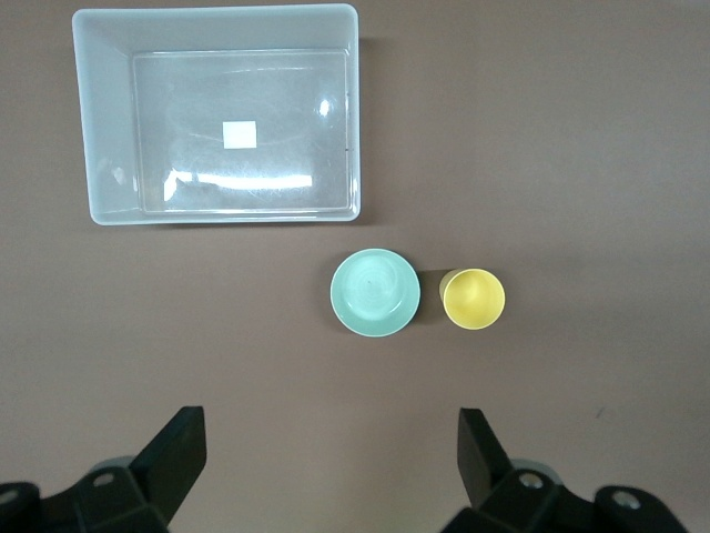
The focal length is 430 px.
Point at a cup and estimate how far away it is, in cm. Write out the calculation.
Pixel: (472, 293)
Edges: (472, 269), (472, 329)
Apparent span = 329 - 269 = 60 px
True span ~ 7.8 cm
Depth = focal length * true span / apparent span = 430 * 7.8 / 60 = 55.9 cm
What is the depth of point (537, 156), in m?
0.594
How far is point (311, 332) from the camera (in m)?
0.627
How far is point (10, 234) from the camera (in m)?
0.606
